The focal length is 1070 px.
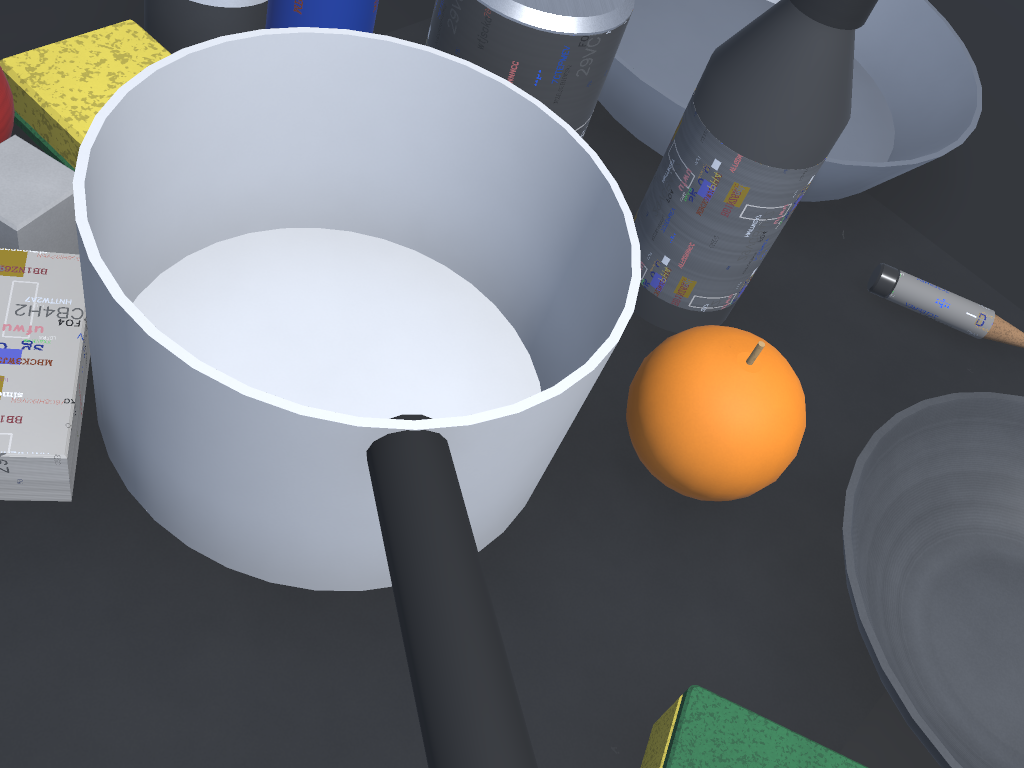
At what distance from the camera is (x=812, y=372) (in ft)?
1.54

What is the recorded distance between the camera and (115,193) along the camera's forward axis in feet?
1.12

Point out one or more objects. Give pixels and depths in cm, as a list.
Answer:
- block (35,200): 36.9 cm

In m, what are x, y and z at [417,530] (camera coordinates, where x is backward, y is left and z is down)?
(-0.253, 0.022, 0.034)

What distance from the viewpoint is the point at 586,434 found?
1.358 feet

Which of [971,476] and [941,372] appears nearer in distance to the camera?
[971,476]

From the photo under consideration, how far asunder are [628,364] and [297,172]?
15.3cm

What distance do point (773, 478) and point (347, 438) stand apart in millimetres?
174

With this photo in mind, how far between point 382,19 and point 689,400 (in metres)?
0.29

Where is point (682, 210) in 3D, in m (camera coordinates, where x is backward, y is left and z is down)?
(-0.419, -0.067, -0.068)

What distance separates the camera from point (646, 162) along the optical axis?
1.740 feet

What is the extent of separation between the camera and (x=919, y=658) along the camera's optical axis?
15.13 inches

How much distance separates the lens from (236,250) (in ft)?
1.38

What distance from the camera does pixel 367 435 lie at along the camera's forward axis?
27.6cm

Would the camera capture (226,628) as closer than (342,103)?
Yes

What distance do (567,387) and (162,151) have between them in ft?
0.55

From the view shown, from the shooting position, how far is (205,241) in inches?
16.31

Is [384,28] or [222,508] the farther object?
[384,28]
